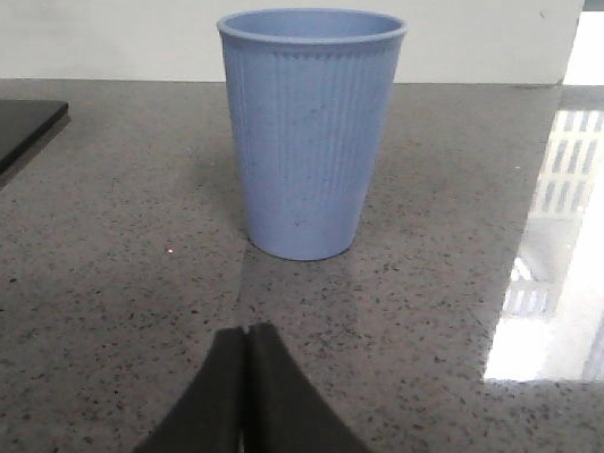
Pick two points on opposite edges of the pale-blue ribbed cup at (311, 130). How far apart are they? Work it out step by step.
Real span ≈ 12.5 cm
Edge pixels: (311, 9), (311, 259)
Span in pixels = 259 - 9 = 250 px
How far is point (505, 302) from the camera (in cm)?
24.4
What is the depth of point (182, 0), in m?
0.53
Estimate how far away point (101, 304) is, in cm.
24.0
